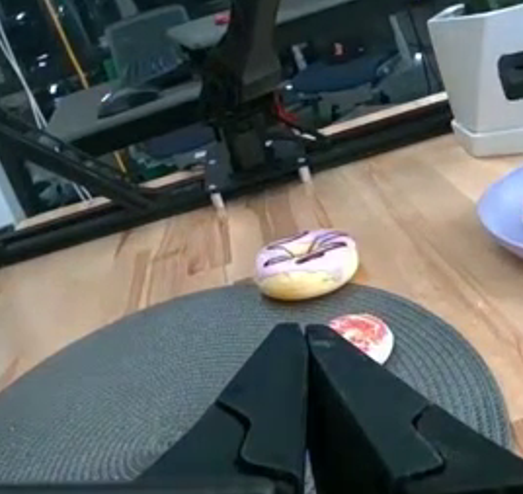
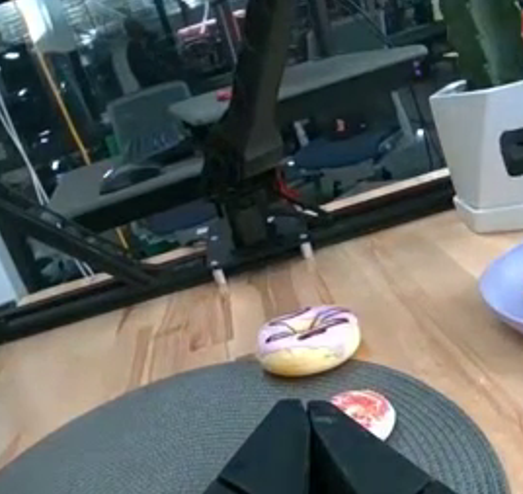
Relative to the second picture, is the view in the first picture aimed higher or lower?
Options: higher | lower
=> lower
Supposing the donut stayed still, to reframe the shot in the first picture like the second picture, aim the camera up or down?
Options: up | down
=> up
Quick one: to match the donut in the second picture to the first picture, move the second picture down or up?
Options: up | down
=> up
